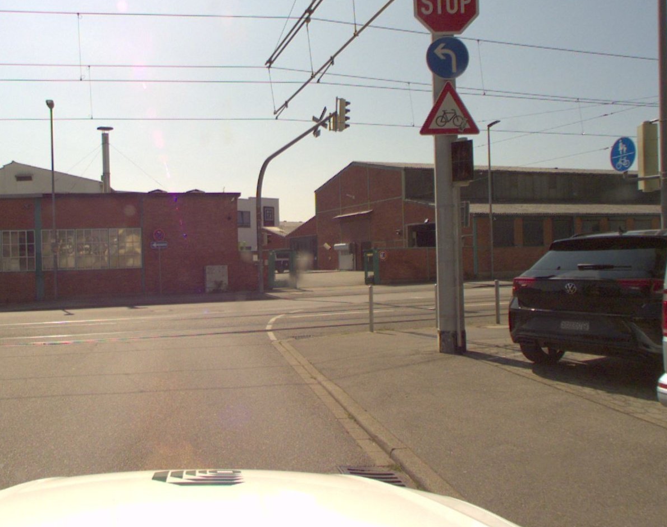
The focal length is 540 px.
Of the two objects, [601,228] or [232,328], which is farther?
[232,328]

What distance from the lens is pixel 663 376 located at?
4305mm

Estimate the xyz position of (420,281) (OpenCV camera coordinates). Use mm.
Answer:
(4590, 1047, 33925)

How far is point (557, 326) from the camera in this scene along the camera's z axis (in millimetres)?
6542

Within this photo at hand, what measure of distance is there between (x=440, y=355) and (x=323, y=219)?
43384 mm

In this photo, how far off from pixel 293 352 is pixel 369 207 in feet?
120

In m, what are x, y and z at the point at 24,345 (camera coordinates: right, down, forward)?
(-5.49, 1.47, 8.76)

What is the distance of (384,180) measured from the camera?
43.3 m

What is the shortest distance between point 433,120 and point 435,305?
31.9ft

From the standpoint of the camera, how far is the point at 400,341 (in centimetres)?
910

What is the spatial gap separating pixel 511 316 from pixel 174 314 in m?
9.75

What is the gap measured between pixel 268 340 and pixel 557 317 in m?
4.89

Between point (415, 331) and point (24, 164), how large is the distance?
3782 cm

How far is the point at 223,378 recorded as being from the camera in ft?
21.9

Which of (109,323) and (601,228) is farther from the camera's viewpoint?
(109,323)

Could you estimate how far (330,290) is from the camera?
2826cm

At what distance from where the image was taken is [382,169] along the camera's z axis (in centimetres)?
4349

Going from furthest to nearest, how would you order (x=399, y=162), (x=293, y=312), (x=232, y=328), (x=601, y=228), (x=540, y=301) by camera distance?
(x=399, y=162) → (x=293, y=312) → (x=232, y=328) → (x=601, y=228) → (x=540, y=301)

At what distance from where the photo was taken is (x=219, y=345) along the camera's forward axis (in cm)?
917

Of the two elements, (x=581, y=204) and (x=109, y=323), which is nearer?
(x=109, y=323)

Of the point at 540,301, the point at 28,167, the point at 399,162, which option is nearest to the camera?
the point at 540,301

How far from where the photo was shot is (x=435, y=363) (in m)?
7.31

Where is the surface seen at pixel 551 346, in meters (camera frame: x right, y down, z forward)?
(2.49, 0.99, 7.54)
